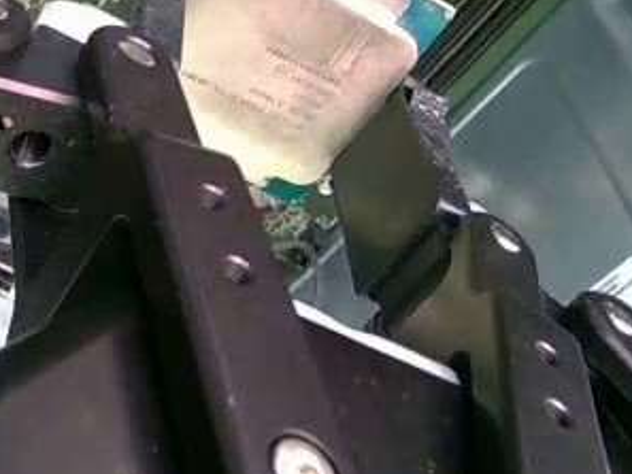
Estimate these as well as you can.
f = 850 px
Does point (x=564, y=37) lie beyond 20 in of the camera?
Nope

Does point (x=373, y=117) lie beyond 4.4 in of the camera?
Yep

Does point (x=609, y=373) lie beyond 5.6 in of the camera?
Nope

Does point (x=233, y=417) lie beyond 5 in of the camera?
Nope

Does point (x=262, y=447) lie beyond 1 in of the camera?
Yep

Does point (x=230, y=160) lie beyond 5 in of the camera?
Nope

